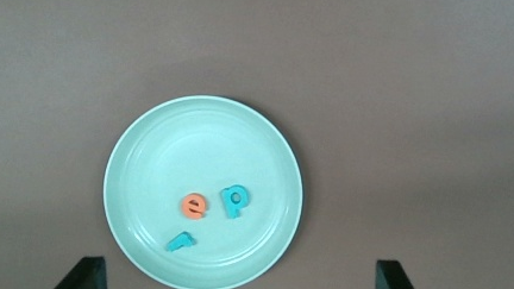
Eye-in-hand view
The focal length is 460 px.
What's the depth of the blue plate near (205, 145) in this frame in mm? Return JSON.
Answer:
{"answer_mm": 475}
Identify whether the blue plate is left or right of the gripper in the image. Return JSON.
Answer:
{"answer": "left"}
